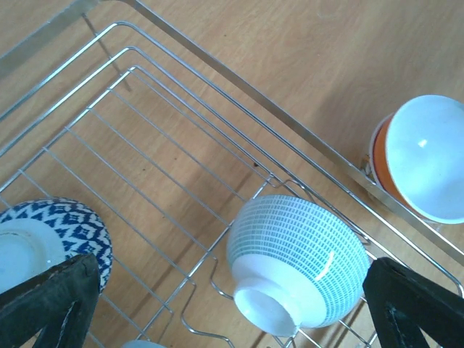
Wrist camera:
Prompt: Not the length, the width: how wide is the object @ (297, 261)?
Response: 9.7 cm

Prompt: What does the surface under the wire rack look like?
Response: It is brown with a wood-grain look.

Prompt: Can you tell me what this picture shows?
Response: Upside-down bowls sit on a metal wire rack over a wooden surface, with stacked white and orange dishware beside it and dark gripper fingers at the bottom edges.

